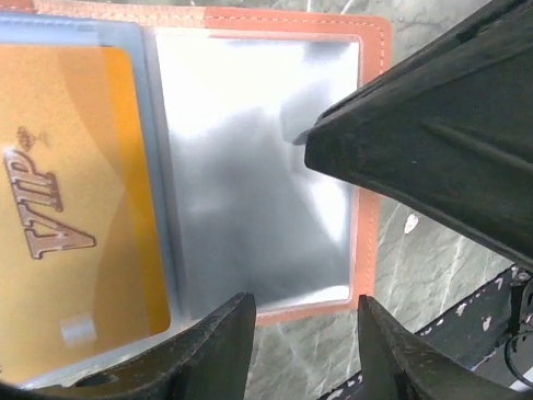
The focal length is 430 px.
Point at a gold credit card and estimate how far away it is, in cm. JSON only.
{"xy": [68, 281], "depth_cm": 11.9}
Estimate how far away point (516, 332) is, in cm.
32.6
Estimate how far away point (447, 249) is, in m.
0.246
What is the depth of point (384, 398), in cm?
10.3
